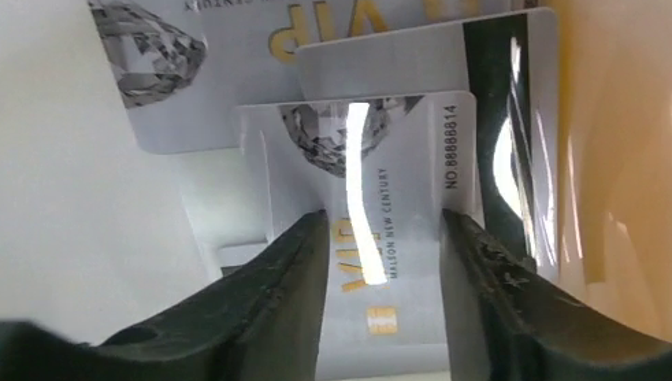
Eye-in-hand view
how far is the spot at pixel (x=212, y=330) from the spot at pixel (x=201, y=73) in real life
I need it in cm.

Somewhere around 8.0 cm.

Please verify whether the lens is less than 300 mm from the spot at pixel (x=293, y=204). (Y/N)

Y.

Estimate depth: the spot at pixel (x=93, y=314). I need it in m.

The spot at pixel (x=93, y=314) sits about 0.183 m away.

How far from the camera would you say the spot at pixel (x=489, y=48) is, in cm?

Its depth is about 12.8 cm.

